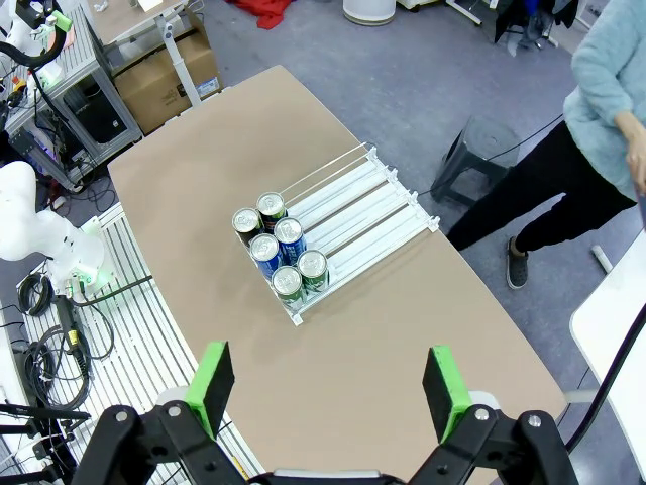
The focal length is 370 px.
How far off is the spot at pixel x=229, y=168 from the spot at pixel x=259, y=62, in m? approximately 1.701 m
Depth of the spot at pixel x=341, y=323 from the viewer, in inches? approximately 28.5 in
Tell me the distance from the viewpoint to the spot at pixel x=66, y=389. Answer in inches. approximately 31.3 in
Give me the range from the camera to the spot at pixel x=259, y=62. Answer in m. approximately 2.183 m
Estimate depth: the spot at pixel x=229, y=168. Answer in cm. approximately 86.8 cm
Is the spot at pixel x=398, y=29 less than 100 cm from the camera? no
